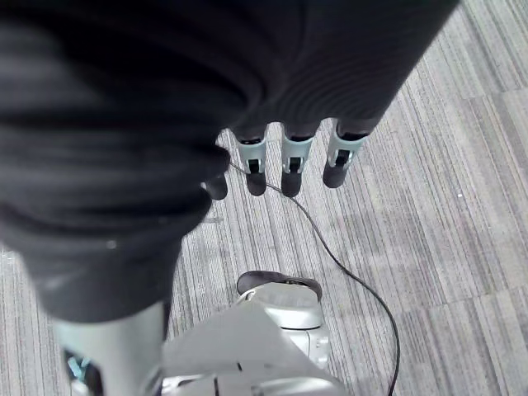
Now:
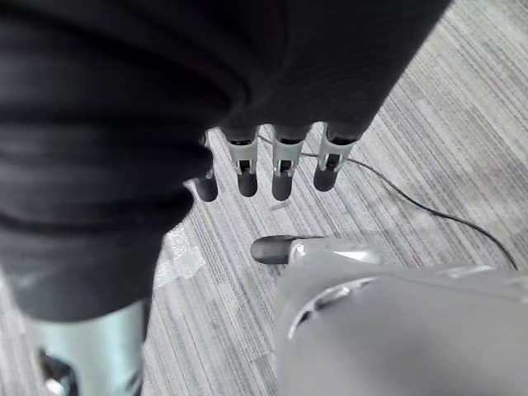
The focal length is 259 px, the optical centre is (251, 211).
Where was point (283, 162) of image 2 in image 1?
moved
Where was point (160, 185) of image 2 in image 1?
on the gripper
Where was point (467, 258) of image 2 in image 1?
[362, 322]
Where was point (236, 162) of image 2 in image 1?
moved
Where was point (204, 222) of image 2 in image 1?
hidden
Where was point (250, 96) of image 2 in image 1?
on the gripper
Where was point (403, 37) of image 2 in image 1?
on the gripper
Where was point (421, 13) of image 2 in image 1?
on the gripper
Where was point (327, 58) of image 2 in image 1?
on the gripper
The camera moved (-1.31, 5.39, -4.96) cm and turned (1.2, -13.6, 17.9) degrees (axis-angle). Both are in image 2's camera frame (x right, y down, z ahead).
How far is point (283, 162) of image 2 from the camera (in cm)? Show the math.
Same point in image 1: it moved, so can't triangulate
Estimated depth ≈ 17.7 cm
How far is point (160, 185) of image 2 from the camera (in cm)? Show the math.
Same point in image 1: it moves with the camera, so can't triangulate
Estimated depth ≈ 6.3 cm
